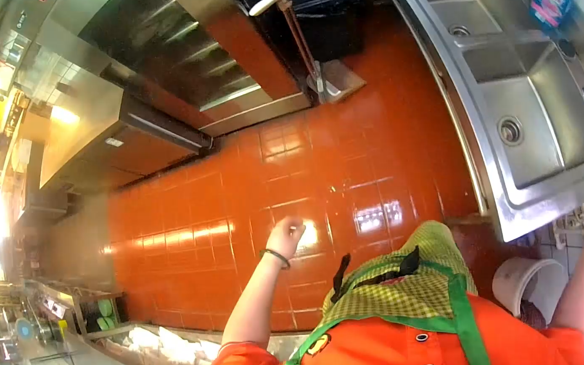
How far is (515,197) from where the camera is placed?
1.379ft

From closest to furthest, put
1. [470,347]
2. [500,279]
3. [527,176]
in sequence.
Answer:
[470,347]
[527,176]
[500,279]

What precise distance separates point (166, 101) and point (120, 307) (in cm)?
170.1

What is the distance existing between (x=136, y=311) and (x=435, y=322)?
7.211 feet

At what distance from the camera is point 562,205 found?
371mm

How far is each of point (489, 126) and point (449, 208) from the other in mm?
738

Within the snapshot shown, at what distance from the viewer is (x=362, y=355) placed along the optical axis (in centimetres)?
19.1

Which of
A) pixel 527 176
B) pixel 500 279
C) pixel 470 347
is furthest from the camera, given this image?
pixel 500 279

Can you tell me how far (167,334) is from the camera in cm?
133.0

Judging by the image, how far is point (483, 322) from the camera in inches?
6.56

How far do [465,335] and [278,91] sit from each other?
1275 mm

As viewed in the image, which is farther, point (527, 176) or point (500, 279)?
point (500, 279)

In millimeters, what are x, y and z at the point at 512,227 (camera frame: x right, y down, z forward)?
(482, 105, 409)

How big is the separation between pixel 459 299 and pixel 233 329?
0.343 m

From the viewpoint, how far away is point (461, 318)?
0.607 ft

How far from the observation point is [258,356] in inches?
11.92

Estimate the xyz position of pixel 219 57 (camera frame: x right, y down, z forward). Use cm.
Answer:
(-30.7, -50.4, 93.8)

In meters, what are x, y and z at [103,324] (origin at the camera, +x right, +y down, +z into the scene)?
(-1.583, 1.141, 1.433)

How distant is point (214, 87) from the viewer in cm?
107.7

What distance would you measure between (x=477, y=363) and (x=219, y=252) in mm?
1546

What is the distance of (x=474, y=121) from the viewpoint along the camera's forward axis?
18.78 inches
